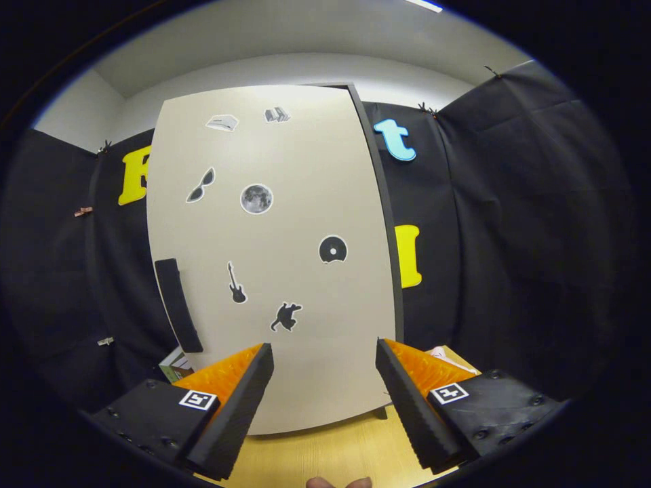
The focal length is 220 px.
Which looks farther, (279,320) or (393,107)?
(393,107)

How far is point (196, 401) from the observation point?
0.06 m

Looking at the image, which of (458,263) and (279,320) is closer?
(279,320)

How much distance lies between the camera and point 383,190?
12.84 inches

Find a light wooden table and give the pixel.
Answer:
[329,451]

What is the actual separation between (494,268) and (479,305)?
244 mm

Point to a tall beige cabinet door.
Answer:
(275, 257)

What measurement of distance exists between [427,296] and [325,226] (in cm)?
93.3

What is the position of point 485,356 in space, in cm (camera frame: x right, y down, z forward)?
(85.1, 66.8, 79.3)

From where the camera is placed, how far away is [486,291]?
0.85 metres

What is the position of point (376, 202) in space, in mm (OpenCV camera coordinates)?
(75, -70, 321)

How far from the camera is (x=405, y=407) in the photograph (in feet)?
0.24

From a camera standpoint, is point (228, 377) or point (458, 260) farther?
point (458, 260)

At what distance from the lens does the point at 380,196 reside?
1.062ft

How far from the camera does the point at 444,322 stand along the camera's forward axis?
3.375 ft

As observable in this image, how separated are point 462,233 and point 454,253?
12.5 cm

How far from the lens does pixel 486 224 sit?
0.84m

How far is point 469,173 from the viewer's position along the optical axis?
0.89 m

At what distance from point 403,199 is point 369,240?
2.447 feet

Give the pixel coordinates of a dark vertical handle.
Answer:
(178, 305)
